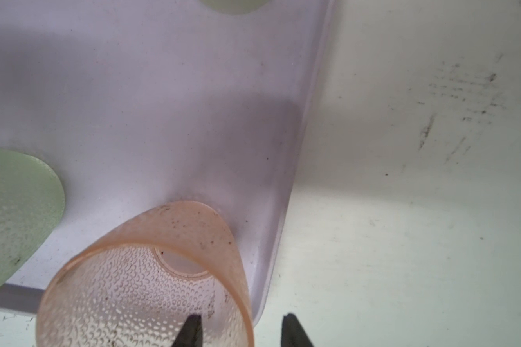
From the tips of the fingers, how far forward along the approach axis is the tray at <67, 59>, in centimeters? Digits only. 8.9
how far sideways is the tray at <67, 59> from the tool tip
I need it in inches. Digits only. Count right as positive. -3.5
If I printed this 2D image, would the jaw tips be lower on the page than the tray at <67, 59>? yes
